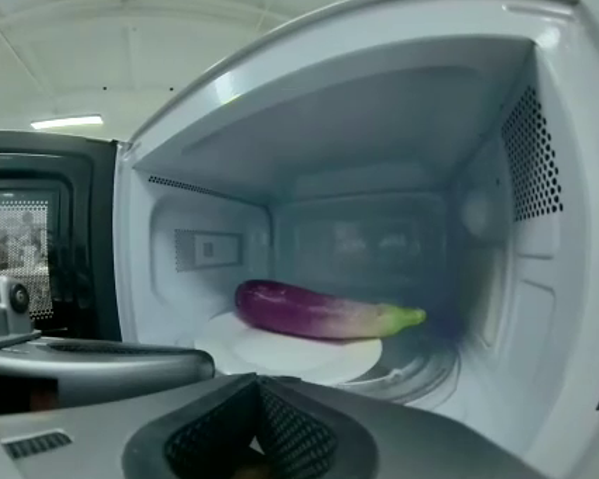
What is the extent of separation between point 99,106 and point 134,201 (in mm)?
4378

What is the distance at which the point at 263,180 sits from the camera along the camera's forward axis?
264mm

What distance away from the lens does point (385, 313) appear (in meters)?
0.164

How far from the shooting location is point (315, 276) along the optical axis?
0.363 meters

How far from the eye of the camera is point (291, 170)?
248 mm

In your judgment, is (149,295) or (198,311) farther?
(198,311)

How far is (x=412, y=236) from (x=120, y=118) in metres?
4.534

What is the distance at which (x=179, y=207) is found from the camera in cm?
21.9

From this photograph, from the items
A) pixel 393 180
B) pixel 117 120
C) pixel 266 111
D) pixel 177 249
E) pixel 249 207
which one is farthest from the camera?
pixel 117 120

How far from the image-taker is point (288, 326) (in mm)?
174

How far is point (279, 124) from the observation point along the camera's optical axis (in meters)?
0.137

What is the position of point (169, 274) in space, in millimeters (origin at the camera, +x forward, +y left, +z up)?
(214, 150, -39)

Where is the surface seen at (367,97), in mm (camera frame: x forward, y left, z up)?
(110, -40, 79)

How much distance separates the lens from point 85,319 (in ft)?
0.395

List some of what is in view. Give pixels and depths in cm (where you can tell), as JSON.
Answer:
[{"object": "white plate", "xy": [288, 357]}, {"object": "purple eggplant", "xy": [318, 309], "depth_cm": 17.1}]

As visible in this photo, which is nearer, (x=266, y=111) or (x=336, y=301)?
(x=266, y=111)

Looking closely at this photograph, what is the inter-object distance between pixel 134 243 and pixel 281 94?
6.83 inches

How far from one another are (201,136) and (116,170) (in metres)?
0.102
